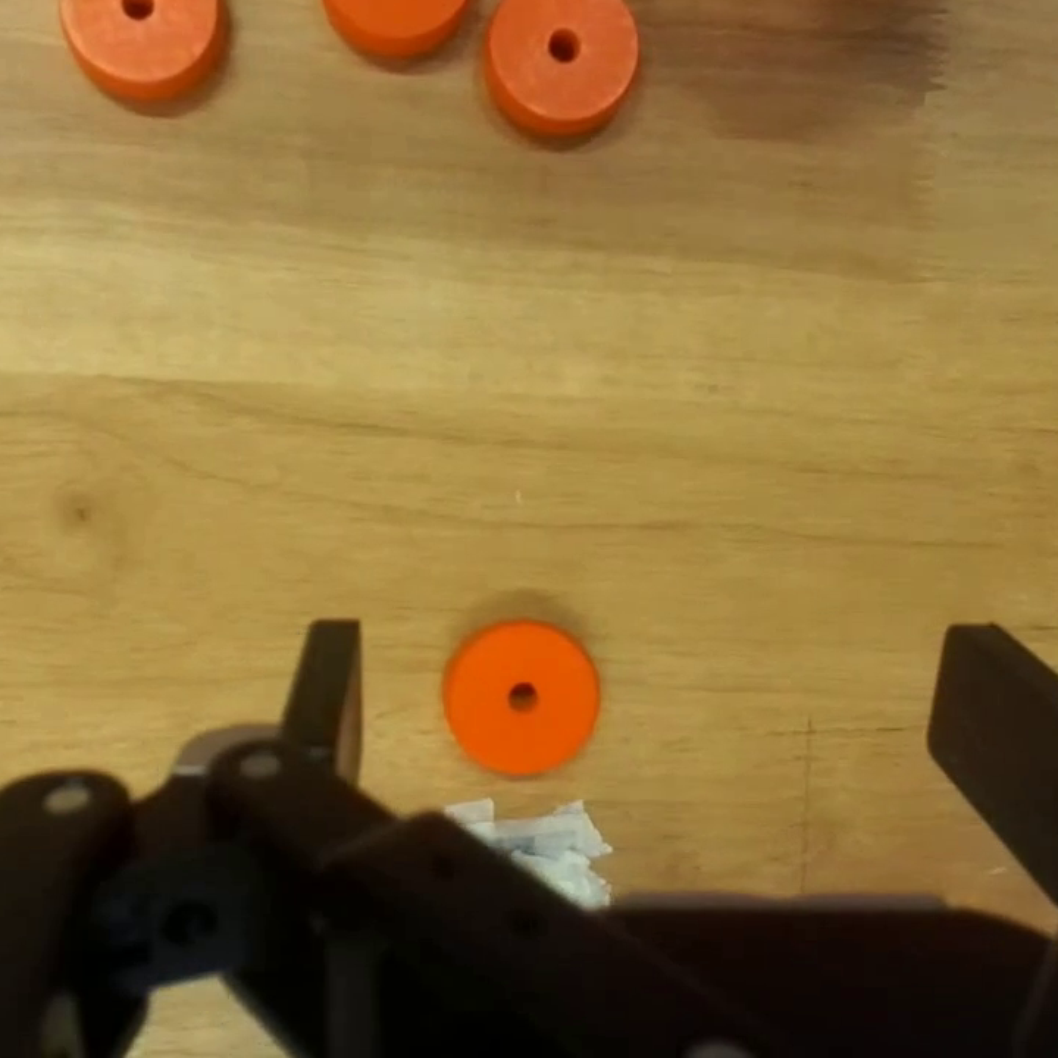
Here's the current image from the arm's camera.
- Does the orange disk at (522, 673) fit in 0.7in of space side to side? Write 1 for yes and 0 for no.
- 0
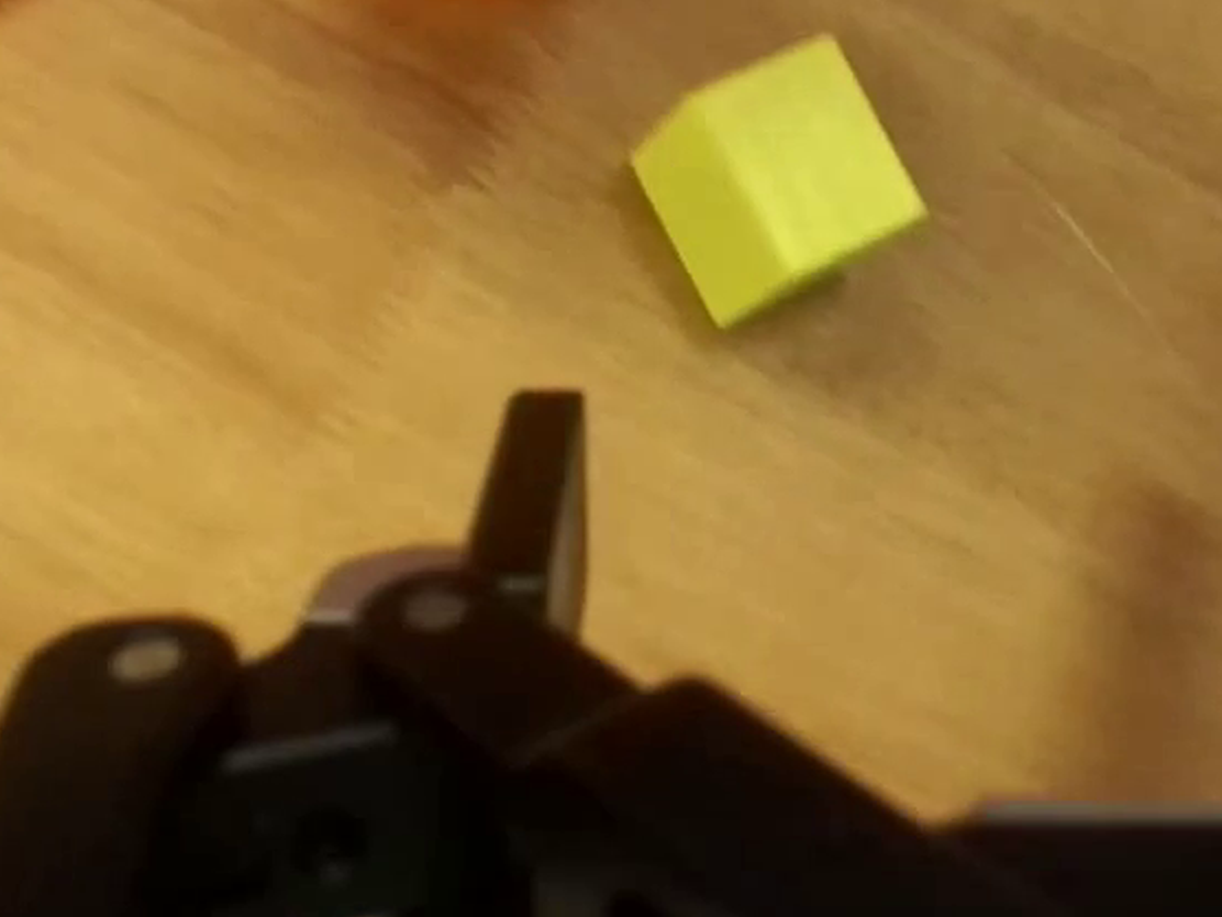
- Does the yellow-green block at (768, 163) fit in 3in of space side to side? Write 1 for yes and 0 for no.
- 1
